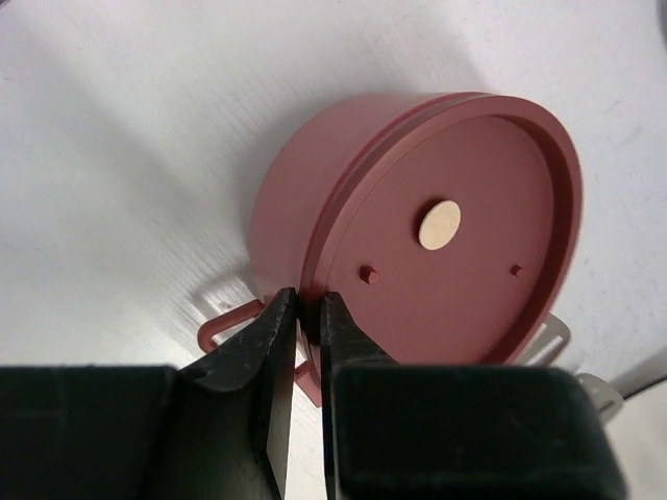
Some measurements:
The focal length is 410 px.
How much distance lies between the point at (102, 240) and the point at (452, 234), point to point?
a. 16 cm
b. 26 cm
a
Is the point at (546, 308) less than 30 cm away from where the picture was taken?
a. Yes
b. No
a
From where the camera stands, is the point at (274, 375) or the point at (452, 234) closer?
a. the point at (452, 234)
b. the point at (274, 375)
b
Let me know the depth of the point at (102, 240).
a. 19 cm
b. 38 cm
a
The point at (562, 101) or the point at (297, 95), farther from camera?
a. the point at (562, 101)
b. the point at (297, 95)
a
